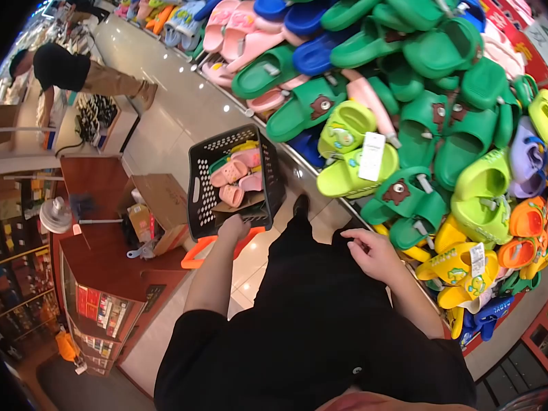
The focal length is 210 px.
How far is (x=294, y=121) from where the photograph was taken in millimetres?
452

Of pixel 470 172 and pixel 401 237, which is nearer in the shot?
pixel 470 172

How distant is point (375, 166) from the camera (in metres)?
0.377

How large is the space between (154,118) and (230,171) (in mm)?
1409

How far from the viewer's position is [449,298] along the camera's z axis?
38.4cm

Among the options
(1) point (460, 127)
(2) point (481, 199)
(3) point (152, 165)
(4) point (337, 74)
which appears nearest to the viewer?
(1) point (460, 127)

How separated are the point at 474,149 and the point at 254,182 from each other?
96.0 centimetres

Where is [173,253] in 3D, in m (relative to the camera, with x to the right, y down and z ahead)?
(-0.894, 0.417, 1.667)

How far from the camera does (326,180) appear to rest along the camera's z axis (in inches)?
18.76

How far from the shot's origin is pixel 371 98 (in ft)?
1.132

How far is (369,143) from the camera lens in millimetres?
374

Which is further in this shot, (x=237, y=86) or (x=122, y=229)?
(x=122, y=229)

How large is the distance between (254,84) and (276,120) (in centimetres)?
10.6

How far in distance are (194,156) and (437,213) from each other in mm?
1026

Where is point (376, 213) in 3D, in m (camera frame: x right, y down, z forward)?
(0.234, 0.018, 0.439)

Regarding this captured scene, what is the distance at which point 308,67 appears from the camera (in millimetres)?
384

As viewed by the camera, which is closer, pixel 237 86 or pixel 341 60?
pixel 341 60

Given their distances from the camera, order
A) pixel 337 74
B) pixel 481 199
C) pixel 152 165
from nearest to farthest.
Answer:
pixel 481 199 → pixel 337 74 → pixel 152 165

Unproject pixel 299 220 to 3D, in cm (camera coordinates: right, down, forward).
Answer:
(15.2, 8.9, 122.4)

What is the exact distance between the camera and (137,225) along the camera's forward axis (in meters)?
1.239

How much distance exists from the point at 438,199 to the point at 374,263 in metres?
0.205

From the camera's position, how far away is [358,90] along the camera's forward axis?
1.148ft

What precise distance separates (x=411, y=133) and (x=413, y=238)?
244 mm
